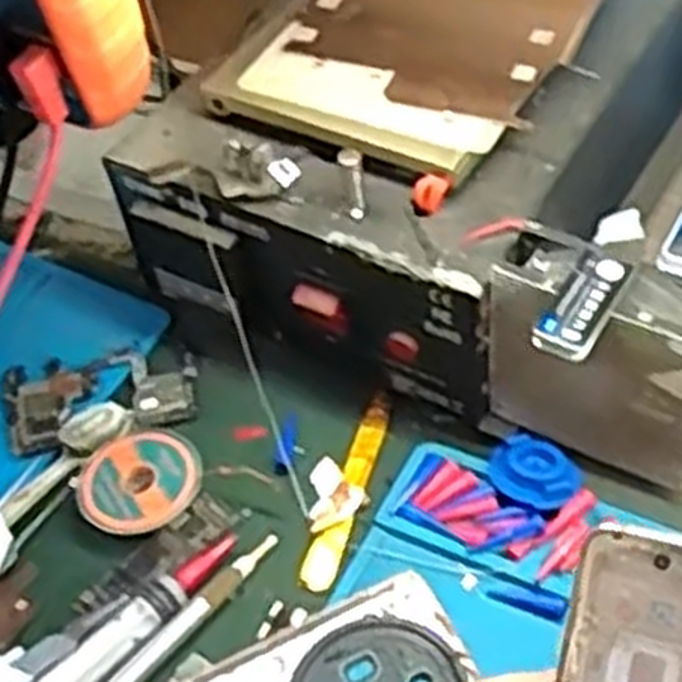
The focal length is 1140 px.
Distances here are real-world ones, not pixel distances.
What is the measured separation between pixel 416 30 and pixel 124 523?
8.61 inches

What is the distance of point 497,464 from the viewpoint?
42.8 cm

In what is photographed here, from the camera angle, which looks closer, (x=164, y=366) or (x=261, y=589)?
(x=261, y=589)

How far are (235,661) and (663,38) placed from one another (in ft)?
0.962

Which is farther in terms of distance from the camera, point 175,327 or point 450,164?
point 175,327

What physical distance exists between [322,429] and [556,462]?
9.8cm

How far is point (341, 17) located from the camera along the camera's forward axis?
0.460 m

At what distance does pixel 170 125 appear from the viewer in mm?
457

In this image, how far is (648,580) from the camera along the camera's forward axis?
27.7 cm

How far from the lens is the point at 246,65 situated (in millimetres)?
449

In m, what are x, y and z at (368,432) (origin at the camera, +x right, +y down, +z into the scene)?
(0.011, 0.036, 0.453)

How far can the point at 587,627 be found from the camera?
0.282 meters

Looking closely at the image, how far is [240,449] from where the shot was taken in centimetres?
46.4

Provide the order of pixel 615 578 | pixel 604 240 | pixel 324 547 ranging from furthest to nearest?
1. pixel 324 547
2. pixel 604 240
3. pixel 615 578

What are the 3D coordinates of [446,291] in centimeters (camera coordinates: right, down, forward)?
(3.6, -1.7, 39.2)

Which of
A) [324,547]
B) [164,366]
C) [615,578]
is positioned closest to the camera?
[615,578]

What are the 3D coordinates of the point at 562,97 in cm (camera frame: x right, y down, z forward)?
(8.6, -9.5, 43.5)

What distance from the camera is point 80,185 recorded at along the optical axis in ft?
1.828

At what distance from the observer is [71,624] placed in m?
0.418

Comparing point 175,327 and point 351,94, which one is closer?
point 351,94

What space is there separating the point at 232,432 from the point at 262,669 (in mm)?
107

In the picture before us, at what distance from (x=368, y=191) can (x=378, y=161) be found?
0.041 feet

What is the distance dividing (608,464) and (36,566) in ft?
0.705
